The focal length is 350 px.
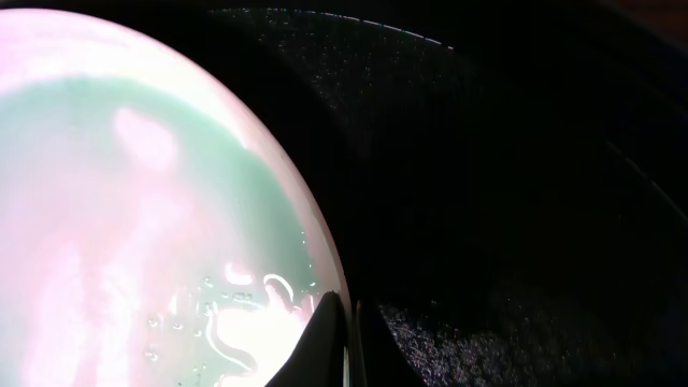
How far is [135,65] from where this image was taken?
0.331 ft

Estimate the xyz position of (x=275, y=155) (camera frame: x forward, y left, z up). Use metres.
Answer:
(0.100, 0.019, 0.011)

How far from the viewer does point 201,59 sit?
102 millimetres

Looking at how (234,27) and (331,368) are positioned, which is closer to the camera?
(331,368)

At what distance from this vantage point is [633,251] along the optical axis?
0.093m

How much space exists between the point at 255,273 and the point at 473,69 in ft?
0.279

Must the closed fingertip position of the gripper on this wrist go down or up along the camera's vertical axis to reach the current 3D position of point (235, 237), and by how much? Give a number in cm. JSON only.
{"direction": "up", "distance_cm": 2.1}

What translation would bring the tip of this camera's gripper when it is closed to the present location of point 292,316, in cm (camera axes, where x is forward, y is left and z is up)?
(1.0, 1.4, -0.3)

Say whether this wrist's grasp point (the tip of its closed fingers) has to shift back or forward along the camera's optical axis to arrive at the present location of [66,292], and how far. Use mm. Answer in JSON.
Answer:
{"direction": "forward", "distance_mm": 23}

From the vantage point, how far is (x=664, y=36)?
0.084 m

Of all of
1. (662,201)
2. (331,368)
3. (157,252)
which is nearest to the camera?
(331,368)

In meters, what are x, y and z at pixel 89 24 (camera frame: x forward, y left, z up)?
(0.101, 0.073, 0.049)

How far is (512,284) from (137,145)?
121 millimetres

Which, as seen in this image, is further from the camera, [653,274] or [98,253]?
[98,253]

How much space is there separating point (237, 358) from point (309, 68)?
92 millimetres

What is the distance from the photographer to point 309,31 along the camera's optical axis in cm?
10.0

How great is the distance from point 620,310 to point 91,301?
0.534ft

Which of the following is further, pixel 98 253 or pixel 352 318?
pixel 98 253

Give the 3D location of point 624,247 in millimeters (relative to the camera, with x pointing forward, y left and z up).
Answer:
(94, -77, -15)

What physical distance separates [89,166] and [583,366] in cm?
16.3

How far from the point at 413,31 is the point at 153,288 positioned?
0.365ft

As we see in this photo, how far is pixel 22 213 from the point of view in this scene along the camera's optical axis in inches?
4.66

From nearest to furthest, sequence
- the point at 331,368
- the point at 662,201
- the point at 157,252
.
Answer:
1. the point at 331,368
2. the point at 662,201
3. the point at 157,252

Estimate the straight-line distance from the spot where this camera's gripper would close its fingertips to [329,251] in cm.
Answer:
1.9

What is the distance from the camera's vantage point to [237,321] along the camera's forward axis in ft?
0.352

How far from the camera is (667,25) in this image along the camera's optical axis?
0.087 m

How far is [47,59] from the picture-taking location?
10.7 cm
